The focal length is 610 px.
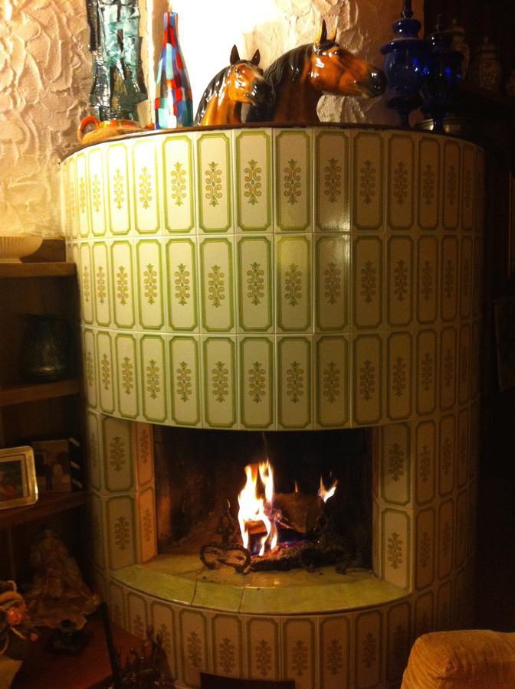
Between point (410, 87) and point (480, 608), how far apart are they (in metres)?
1.84

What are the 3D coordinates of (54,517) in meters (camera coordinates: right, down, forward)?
(-0.69, 0.59, 2.08)

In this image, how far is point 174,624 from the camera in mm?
1824

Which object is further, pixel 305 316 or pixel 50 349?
pixel 50 349

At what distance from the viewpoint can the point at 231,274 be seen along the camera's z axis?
162 cm

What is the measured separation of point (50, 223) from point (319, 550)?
141 cm

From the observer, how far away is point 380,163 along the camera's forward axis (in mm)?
1614

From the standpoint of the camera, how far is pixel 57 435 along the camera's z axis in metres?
2.02

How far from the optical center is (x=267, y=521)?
206 cm

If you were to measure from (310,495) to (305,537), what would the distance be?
142 millimetres

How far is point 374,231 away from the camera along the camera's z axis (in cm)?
163

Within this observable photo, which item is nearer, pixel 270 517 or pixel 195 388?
pixel 195 388

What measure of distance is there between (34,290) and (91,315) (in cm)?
26

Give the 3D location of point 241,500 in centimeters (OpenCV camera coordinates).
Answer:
(-5, 53, 209)

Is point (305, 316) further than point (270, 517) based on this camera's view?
No

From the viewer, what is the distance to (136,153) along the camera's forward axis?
5.49ft

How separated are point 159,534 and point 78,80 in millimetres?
1563

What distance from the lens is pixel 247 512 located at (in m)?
2.08

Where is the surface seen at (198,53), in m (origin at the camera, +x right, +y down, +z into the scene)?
(-0.20, -0.99, 2.07)

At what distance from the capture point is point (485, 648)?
1.53 metres

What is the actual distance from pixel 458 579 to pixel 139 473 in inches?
42.8
